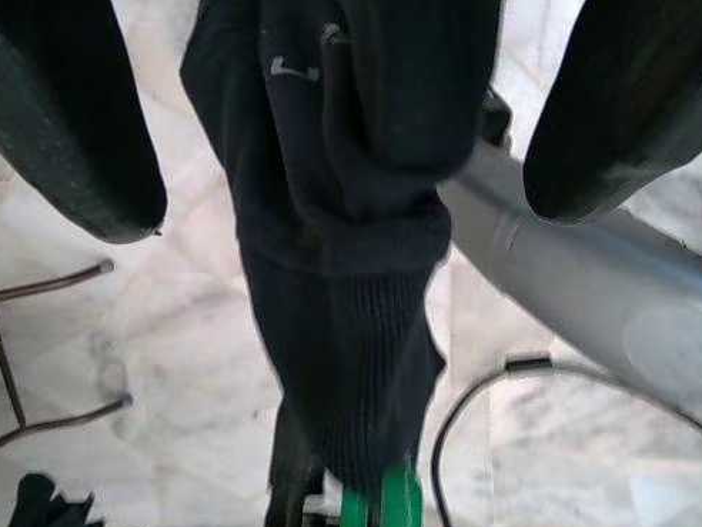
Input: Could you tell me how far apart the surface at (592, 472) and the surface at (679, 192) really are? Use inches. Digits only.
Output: 28.3
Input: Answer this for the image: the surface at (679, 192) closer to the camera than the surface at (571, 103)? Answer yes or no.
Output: no
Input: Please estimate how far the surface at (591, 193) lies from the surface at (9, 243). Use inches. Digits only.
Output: 43.3
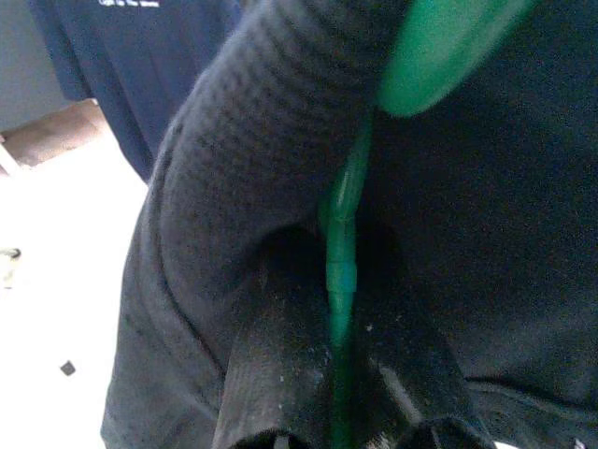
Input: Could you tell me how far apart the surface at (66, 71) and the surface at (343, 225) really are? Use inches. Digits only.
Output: 31.8
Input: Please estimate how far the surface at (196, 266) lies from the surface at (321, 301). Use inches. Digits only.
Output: 1.2
